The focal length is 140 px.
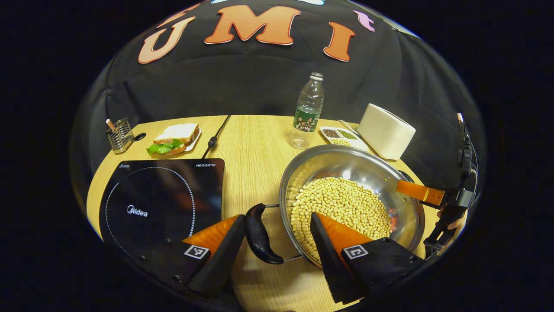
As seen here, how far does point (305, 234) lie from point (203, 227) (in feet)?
0.444

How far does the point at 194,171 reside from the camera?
0.206m

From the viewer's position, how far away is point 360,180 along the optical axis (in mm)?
262

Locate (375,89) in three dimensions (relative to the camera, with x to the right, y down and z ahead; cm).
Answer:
(58.5, -45.2, 56.9)

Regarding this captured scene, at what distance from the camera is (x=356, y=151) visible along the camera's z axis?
256mm

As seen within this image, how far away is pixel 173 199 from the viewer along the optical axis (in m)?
0.152

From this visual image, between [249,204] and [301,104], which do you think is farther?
[301,104]

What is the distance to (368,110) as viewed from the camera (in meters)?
0.426

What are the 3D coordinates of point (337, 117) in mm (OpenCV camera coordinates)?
(338, -246, 689)

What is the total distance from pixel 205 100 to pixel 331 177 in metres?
0.588

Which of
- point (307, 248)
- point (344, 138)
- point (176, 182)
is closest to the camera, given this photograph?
point (307, 248)

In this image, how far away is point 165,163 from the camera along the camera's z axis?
0.206 meters

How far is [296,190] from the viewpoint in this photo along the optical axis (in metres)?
0.220

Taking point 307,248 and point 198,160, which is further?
point 198,160

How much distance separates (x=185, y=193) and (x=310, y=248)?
19.7cm

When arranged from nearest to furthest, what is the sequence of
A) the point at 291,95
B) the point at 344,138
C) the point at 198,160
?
the point at 198,160
the point at 344,138
the point at 291,95

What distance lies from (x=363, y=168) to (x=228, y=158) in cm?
30.5

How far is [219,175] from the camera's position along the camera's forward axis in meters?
0.210

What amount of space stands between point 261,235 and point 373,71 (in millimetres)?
906

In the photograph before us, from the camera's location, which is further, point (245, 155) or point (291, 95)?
point (291, 95)

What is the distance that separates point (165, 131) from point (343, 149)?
47.2cm

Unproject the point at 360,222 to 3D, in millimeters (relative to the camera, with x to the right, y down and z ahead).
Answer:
(147, 132, 185)

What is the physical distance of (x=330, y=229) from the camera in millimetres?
103
